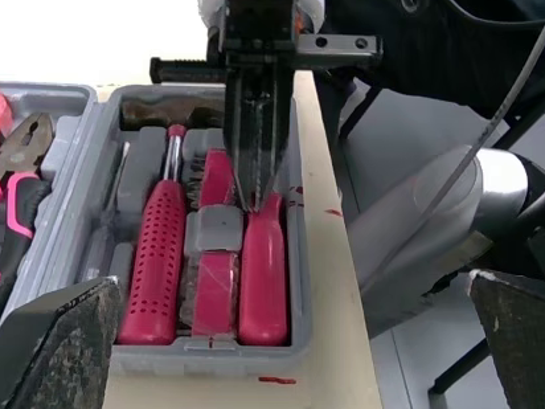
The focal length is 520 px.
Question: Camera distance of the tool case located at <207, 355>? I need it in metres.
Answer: 0.204 metres

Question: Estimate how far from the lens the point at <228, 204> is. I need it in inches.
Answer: 10.4 inches

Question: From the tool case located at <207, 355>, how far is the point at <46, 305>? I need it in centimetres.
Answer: 13.6 centimetres

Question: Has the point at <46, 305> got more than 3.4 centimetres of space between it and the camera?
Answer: yes

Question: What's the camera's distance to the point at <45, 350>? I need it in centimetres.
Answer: 6.5 centimetres

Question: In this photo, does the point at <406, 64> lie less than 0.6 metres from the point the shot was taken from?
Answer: no

